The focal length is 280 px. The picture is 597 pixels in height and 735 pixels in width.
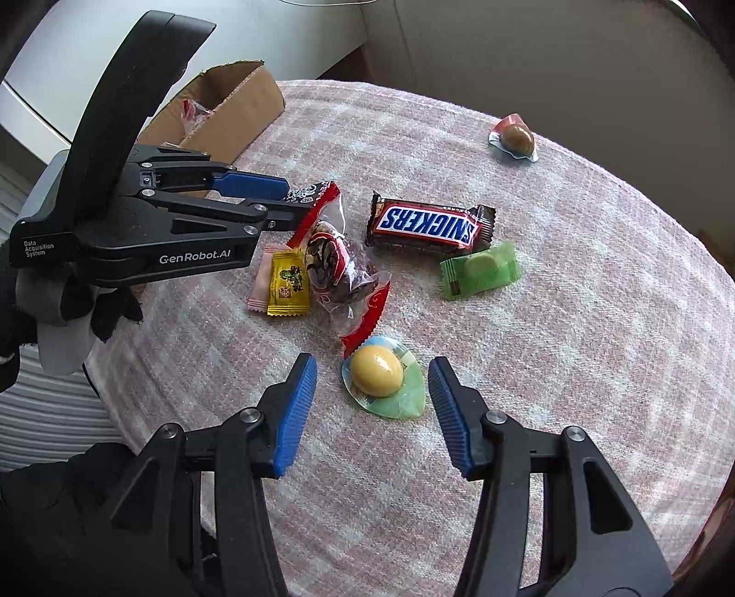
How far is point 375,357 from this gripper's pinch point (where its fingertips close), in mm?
12

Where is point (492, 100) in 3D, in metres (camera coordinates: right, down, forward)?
(0.273, -0.421, 0.479)

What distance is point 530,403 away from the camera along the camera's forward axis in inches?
5.08

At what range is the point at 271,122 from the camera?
246 mm

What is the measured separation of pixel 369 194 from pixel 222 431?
0.169 m

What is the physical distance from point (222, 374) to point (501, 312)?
7.23 inches

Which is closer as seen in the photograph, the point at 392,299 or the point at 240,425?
the point at 240,425

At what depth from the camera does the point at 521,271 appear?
5.97 inches

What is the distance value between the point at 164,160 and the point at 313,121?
0.476 feet

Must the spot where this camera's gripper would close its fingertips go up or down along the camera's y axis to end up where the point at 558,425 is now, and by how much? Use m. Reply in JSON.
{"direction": "down", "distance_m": 0.040}

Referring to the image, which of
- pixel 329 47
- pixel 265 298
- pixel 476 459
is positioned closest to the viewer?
pixel 476 459

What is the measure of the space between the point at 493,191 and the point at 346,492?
0.211 m

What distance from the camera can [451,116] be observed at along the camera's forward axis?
198 millimetres

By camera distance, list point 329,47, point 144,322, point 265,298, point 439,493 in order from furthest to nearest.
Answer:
point 329,47 → point 144,322 → point 265,298 → point 439,493

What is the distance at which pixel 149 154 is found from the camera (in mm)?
120

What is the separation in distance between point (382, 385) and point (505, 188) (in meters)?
0.149

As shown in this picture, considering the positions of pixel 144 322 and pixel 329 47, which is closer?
pixel 144 322

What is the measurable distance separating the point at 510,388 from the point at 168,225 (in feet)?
0.593

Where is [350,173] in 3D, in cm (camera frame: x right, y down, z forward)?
(-1.4, -8.7, 19.9)

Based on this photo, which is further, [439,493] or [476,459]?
[439,493]

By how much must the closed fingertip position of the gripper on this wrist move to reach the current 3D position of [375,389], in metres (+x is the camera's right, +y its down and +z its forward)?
(0.002, 0.014, 0.008)

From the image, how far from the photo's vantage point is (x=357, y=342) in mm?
150

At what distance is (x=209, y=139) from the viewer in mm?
196

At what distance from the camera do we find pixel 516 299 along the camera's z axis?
14.8 cm

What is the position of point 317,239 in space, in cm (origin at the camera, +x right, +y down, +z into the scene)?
(-2.7, -2.7, 14.5)

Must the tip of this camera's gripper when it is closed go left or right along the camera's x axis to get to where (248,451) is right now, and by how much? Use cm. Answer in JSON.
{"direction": "left", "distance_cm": 3.3}

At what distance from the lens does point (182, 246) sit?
89mm
